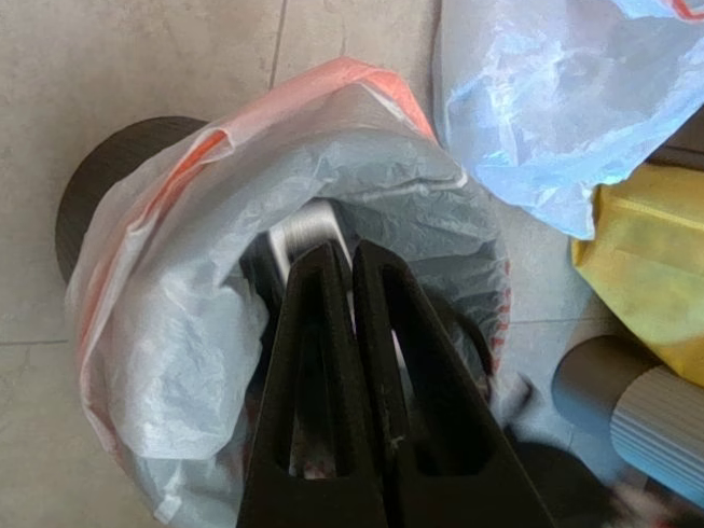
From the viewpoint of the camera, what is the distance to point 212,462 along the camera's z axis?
13.89 inches

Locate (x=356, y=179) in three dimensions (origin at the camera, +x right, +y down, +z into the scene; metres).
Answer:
(0.001, -0.041, 0.349)

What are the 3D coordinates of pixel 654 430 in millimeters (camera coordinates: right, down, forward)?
(343, 191, 822)

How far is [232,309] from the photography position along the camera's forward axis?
323 mm

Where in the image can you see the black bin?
[107,168]

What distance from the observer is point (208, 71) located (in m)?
0.577

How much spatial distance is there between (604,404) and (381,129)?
0.645 m

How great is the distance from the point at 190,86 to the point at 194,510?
1.169ft

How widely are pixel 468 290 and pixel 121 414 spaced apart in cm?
22.6

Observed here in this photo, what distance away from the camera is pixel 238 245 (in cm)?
31.0

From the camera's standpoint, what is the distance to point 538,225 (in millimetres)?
849

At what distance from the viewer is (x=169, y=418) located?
0.312 metres

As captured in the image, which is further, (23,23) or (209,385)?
(23,23)

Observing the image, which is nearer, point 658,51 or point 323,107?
point 323,107

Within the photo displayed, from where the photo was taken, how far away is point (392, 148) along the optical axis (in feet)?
1.155

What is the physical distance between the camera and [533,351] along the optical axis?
0.909 meters

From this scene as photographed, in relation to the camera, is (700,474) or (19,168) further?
(700,474)

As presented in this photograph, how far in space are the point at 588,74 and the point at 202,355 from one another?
507 mm
